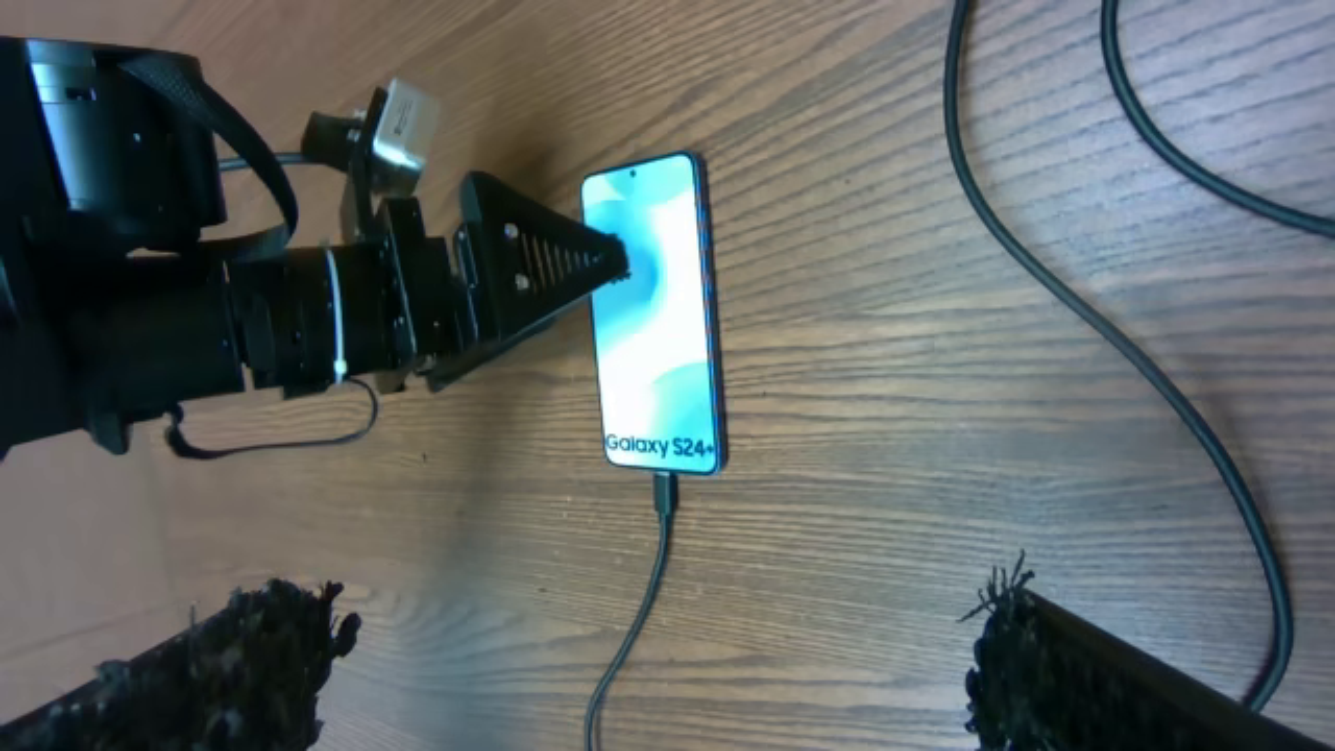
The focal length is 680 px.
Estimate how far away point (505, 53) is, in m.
0.398
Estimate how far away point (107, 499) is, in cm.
86.5
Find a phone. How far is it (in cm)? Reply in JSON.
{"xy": [656, 311], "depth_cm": 34.8}
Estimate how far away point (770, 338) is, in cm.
32.1
